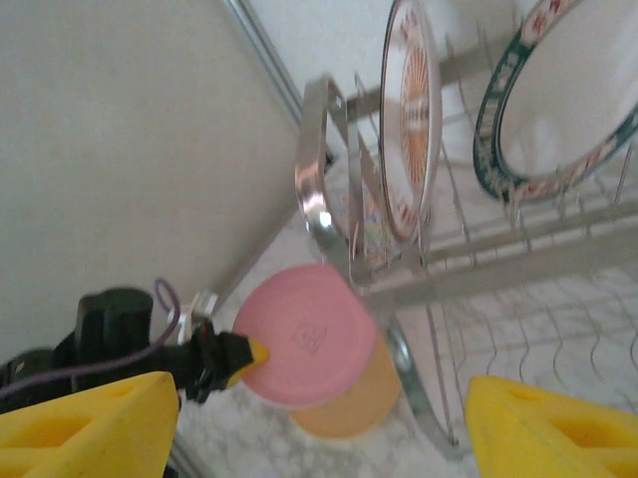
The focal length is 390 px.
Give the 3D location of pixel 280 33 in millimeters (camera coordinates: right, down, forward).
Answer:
(-77, -423, 789)

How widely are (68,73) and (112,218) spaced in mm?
246

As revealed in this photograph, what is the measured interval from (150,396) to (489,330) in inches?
20.94

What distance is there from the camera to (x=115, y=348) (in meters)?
0.394

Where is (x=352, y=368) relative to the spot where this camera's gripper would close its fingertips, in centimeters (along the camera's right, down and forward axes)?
(4.0, 11.7, 37.9)

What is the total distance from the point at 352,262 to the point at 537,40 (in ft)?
0.759

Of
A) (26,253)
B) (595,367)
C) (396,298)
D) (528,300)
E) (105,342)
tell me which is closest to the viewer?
(396,298)

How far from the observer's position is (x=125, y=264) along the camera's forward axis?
0.750 meters

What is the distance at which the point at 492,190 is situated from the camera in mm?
298

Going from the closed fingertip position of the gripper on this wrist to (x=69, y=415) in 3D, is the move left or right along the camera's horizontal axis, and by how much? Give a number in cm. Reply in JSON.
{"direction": "left", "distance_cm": 4.6}

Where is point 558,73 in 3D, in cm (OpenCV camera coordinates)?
(17.3, -12.2, 28.0)

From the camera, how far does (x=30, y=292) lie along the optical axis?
25.36 inches

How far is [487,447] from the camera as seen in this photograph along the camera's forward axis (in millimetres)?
82

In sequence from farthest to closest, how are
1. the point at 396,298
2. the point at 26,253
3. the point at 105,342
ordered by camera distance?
the point at 26,253 → the point at 105,342 → the point at 396,298

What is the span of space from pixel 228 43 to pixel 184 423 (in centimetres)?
74.5

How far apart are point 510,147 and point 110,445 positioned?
0.324 meters

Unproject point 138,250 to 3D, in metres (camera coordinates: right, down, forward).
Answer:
(-0.353, 0.016, 0.763)

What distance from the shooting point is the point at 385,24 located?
61.9 centimetres

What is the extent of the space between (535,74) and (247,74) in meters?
0.677

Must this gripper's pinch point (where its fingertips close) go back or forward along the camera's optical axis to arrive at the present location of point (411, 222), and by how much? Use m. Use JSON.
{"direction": "forward", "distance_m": 0.212}

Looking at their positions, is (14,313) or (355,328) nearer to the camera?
(355,328)

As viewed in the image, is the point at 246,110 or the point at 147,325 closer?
the point at 147,325

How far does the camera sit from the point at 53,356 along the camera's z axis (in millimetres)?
403

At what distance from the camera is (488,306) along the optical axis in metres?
0.553

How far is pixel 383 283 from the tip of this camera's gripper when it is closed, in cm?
15.6

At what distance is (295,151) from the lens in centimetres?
100.0

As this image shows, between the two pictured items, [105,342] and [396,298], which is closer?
[396,298]
